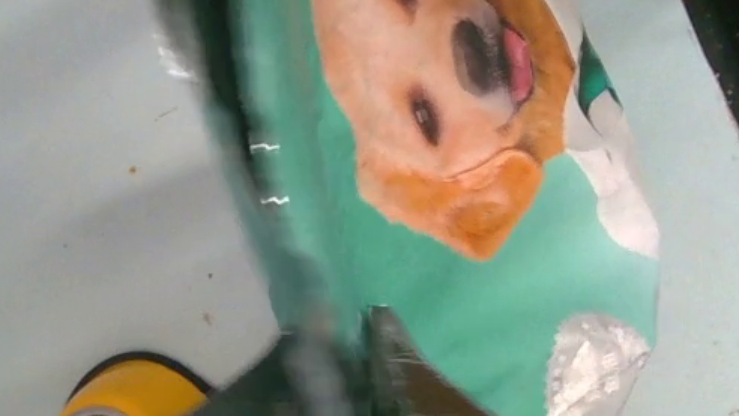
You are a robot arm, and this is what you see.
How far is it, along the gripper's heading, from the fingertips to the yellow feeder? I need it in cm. 15.6 centimeters
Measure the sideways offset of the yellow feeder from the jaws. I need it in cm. Left by 16.8 centimeters
